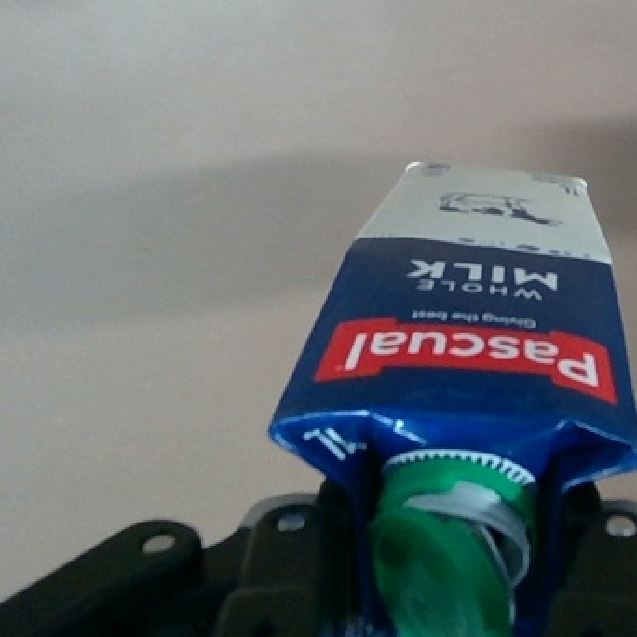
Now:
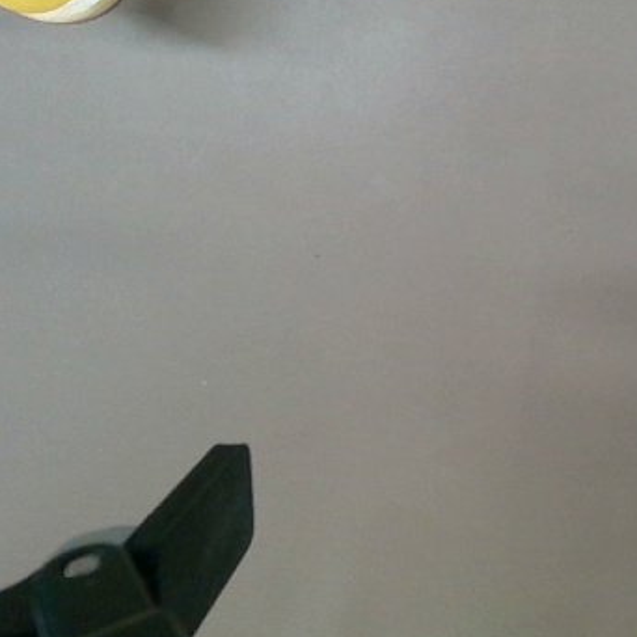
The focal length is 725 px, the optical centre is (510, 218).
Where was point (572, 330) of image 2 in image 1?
hidden
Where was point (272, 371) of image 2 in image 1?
[137, 394]
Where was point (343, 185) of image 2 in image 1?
[148, 158]
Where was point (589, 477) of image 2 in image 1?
hidden
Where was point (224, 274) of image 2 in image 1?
[41, 295]
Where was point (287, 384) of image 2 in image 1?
[159, 405]
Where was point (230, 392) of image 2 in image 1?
[96, 426]
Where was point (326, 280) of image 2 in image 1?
[165, 278]
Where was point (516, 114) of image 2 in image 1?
[342, 19]
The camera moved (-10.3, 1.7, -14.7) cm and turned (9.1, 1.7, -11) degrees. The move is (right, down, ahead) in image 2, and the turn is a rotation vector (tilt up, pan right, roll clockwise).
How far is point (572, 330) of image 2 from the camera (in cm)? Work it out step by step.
Same point in image 1: hidden, so can't triangulate
Depth by eye: about 62.7 cm
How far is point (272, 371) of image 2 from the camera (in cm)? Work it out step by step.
Same point in image 1: (137, 394)
Lens distortion: small
Corrected for the turn = (137, 394) rotated by (-9.1, -1.7, 11) degrees = (52, 442)
Parallax in x = 52 - 272 = -220 px
Pixels from centre = 52 - 510 = -458 px
Depth = (focal length * move right - pixels from centre * move ahead) / parallax = (725 * (-10.3) - (-458) * (-14.7)) / (-220) = (-7467.5 - 6732.6) / (-220) = -14200.1 / (-220) = 64.5 cm
